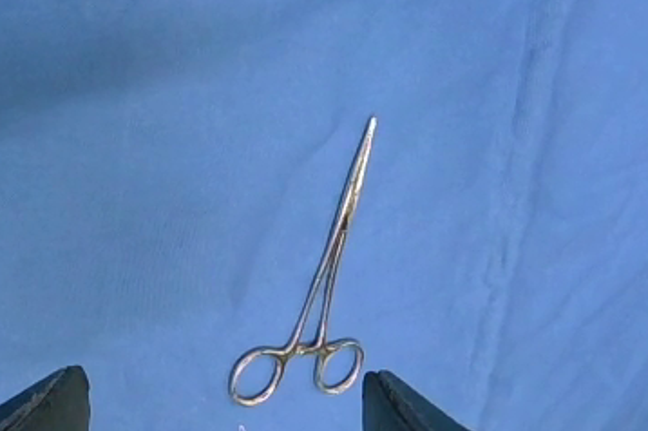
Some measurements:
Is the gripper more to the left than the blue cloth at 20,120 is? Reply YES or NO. NO
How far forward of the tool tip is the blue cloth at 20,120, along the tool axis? roughly 8.5 centimeters
